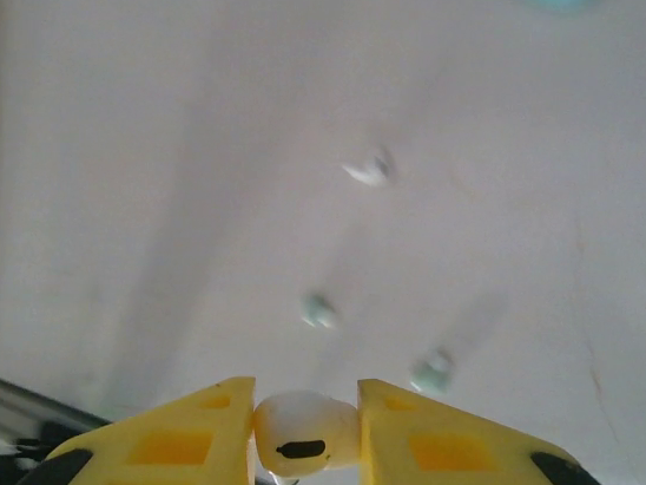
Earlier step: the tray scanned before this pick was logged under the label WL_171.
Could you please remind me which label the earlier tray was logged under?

It was WL_171.

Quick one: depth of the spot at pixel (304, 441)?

8.3 cm.

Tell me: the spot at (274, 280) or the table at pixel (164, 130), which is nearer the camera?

The spot at (274, 280).

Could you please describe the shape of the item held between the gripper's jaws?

It looks rounded, with smooth, curved edges.

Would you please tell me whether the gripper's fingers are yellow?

Yes, they are yellow.

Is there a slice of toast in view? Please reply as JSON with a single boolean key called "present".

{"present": false}

